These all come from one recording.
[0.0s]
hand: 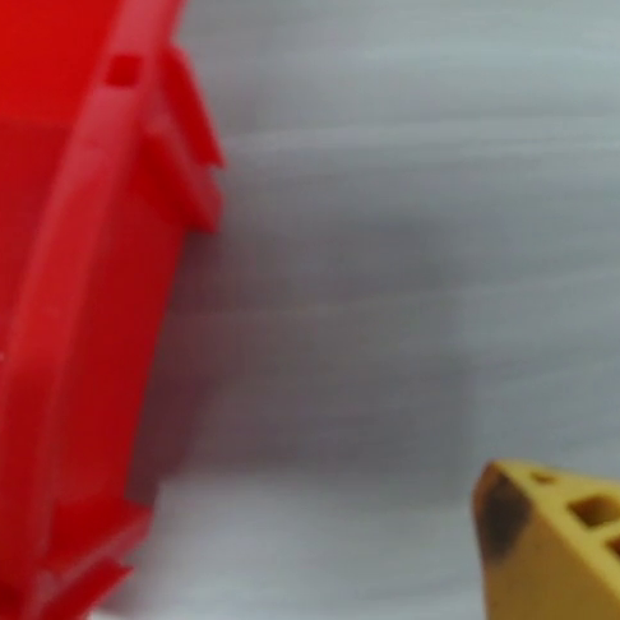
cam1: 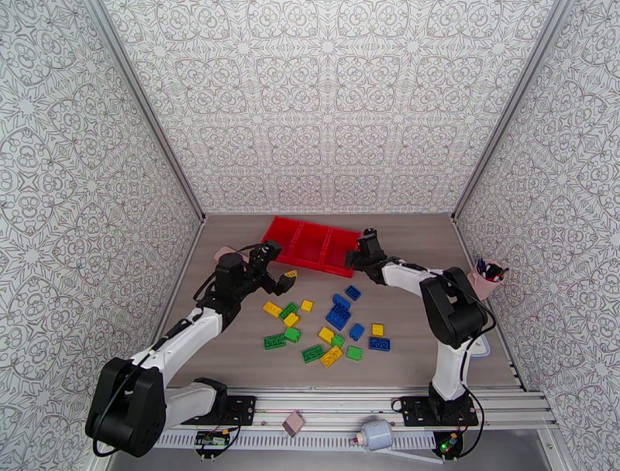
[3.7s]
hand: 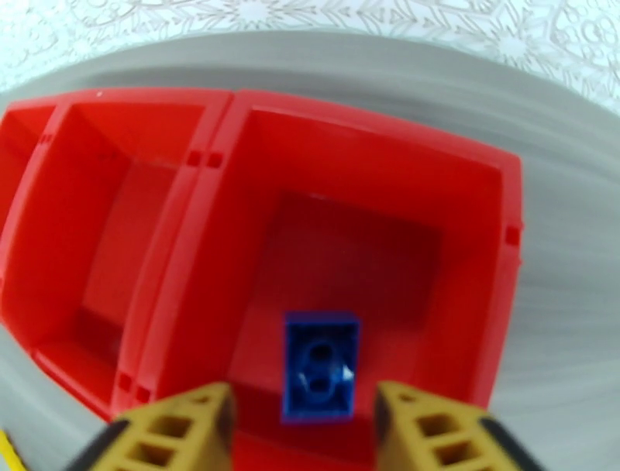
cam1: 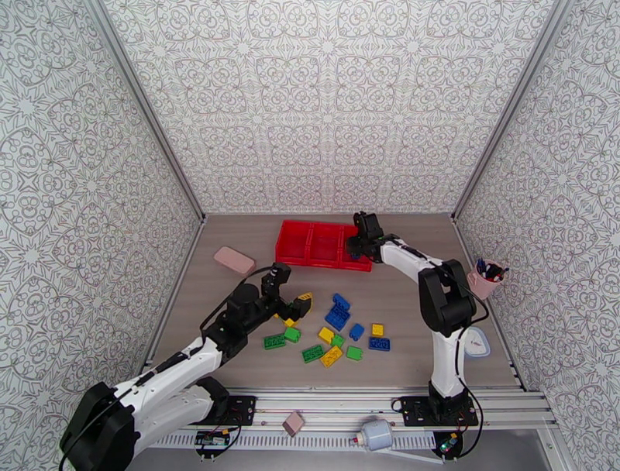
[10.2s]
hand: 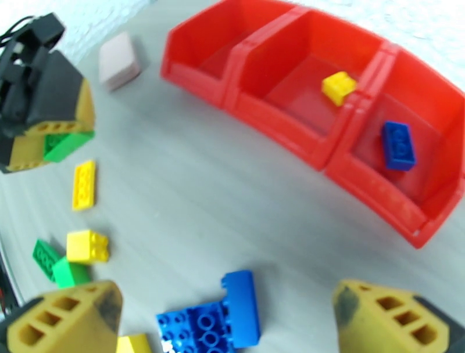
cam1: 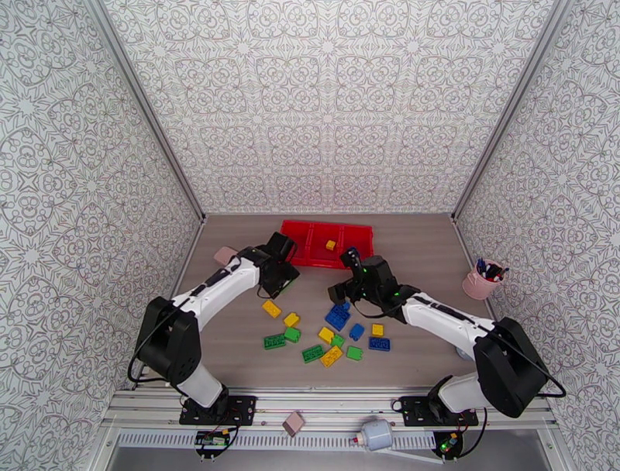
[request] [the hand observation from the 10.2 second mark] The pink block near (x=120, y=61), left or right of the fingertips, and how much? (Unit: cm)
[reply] 19.0 to the left
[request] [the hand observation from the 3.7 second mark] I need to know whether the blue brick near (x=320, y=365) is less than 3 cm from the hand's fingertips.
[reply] no
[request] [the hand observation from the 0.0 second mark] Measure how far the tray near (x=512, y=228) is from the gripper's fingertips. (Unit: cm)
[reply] 10.8
